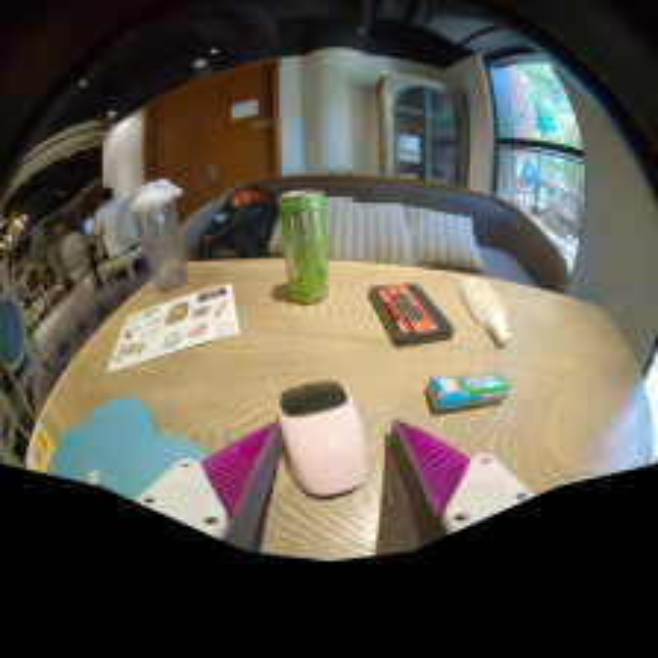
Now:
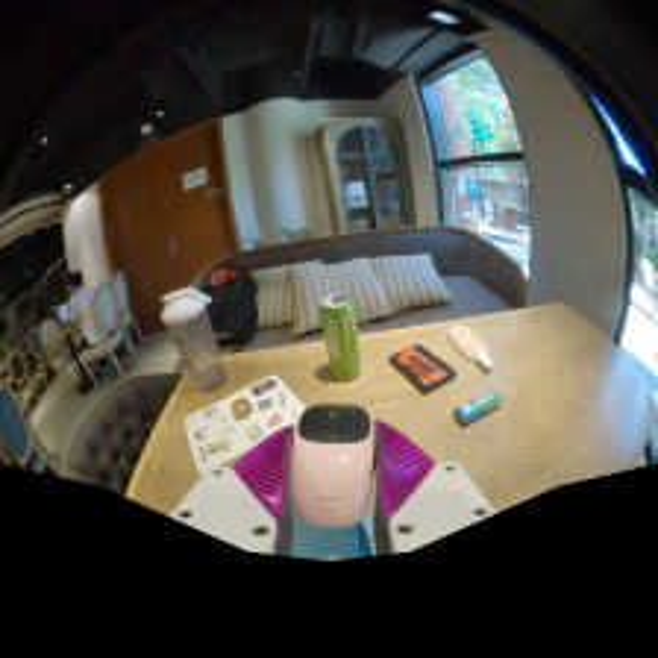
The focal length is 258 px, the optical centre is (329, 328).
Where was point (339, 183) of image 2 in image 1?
[392, 134]
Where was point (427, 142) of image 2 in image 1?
[490, 117]
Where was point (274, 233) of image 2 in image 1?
[317, 170]
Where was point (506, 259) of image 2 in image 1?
[551, 247]
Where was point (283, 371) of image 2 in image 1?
[241, 282]
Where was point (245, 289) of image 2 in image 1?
[265, 212]
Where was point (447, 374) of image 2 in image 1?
[441, 329]
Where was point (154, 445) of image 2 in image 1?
[93, 339]
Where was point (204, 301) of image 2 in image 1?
[172, 193]
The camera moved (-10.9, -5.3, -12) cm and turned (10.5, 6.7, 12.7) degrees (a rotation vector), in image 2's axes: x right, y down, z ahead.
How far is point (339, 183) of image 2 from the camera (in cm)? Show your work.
Match in image 1: (392, 134)
Lens distortion: too large to triangulate
Depth by eye ≈ 223.9 cm
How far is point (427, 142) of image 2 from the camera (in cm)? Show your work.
Match in image 1: (490, 117)
Lens distortion: too large to triangulate
Depth by eye ≈ 183.9 cm
